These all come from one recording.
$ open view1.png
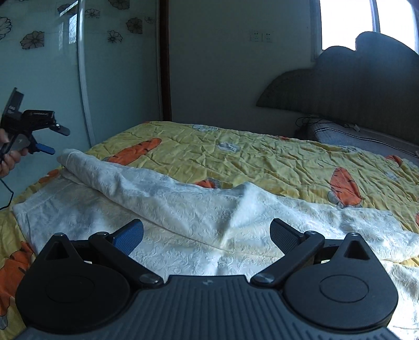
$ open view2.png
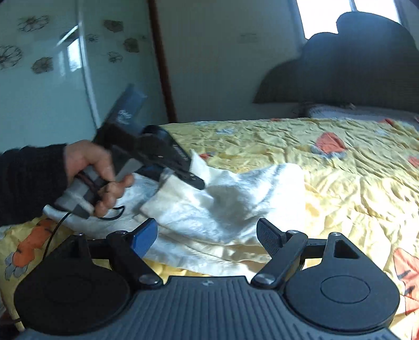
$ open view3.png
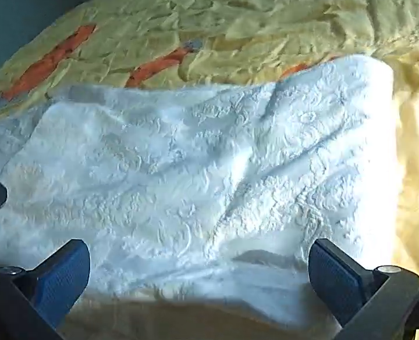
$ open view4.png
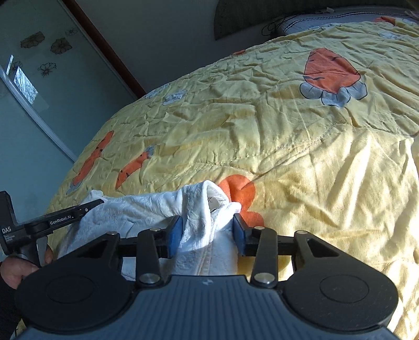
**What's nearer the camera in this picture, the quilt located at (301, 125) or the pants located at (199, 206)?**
the pants

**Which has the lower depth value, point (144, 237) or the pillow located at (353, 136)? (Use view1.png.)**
point (144, 237)

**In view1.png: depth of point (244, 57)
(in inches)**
~47.6 inches

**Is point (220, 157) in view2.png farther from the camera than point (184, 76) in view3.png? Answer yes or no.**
yes

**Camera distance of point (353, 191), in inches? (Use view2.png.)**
~10.4 inches

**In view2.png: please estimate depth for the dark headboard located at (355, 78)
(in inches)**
~40.6 inches

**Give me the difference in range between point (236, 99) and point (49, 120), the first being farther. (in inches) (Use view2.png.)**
~31.1 inches

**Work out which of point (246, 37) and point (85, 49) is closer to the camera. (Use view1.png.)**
point (85, 49)

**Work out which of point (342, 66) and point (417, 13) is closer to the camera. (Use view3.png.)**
point (342, 66)

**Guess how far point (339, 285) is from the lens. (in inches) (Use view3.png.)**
~4.2 inches

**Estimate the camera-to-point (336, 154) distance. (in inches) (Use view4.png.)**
~5.6 inches

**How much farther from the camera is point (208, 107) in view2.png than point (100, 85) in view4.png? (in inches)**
19.1 inches

